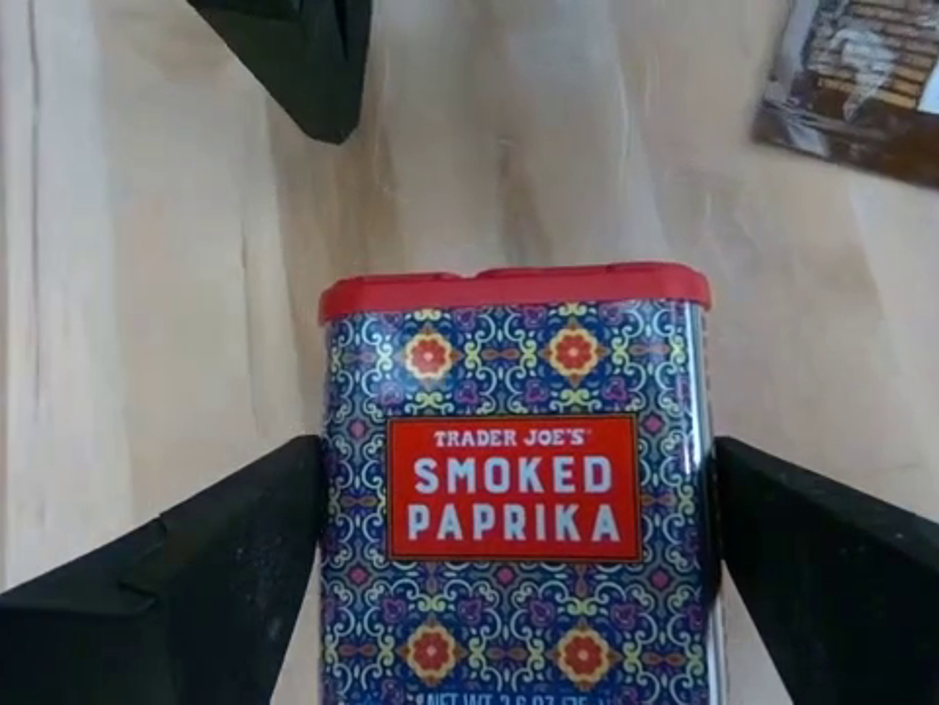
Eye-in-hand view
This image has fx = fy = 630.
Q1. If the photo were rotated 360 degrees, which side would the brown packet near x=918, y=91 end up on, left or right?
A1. right

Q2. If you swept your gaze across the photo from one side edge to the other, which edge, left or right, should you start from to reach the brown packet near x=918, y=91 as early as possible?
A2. right

